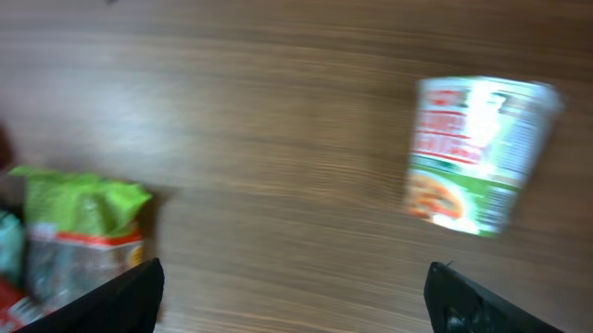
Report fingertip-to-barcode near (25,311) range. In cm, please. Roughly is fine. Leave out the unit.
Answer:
32
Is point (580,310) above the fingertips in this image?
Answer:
no
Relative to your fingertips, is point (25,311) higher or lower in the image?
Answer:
lower
